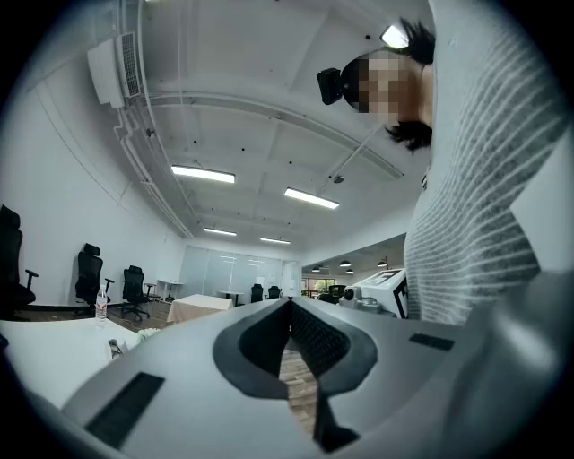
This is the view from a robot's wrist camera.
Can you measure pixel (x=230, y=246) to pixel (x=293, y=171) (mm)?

4057 millimeters

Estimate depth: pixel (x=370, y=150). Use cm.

The camera is 202 centimeters from pixel (x=370, y=150).

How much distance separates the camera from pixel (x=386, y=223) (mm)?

I'd estimate 2612 millimeters.

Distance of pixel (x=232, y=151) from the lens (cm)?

Looks like 246 centimeters.

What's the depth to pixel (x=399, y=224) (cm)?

Maybe 230 centimeters.

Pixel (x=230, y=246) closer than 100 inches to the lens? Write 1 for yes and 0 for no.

0

